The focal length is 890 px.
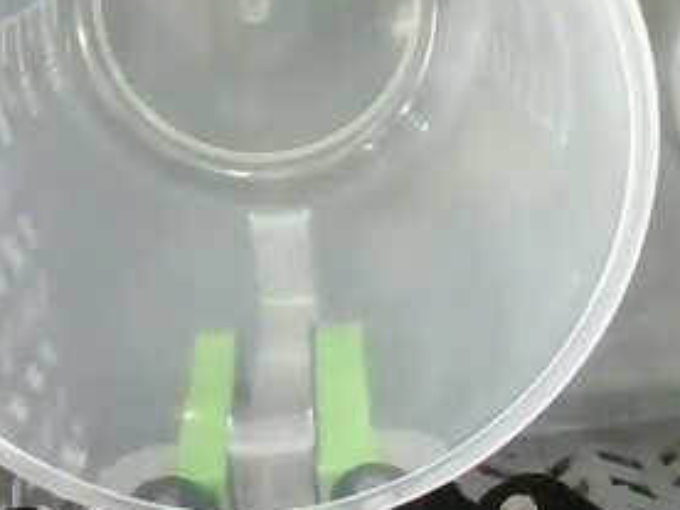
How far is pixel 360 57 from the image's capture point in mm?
183

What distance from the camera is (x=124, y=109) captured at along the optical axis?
0.180 metres

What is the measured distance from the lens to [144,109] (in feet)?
0.602

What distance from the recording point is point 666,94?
21.5cm

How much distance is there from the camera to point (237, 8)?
0.177 metres

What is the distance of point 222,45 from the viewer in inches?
7.09

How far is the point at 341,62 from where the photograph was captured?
7.24 inches

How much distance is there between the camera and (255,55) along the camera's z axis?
182 millimetres

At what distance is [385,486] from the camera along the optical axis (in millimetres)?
101
